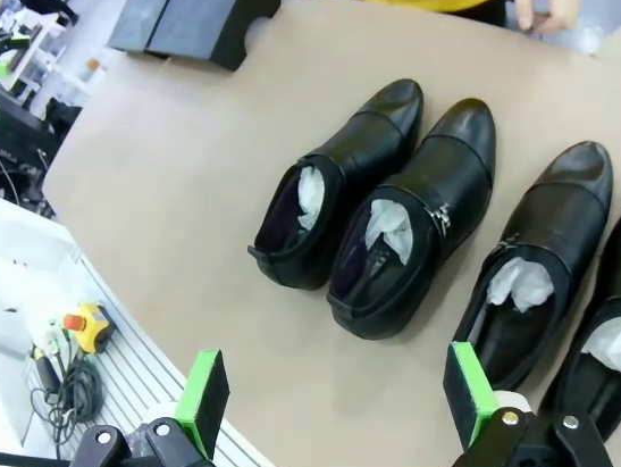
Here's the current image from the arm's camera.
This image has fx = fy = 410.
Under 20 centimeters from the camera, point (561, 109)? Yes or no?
no
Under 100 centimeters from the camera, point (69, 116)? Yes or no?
no
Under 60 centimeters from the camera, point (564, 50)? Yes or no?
yes
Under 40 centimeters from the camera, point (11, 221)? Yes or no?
no
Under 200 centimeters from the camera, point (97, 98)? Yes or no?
yes
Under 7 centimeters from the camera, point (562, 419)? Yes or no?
no
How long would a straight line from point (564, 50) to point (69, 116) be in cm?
~326.0 centimeters
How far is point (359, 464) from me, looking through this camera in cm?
~37.3 centimeters
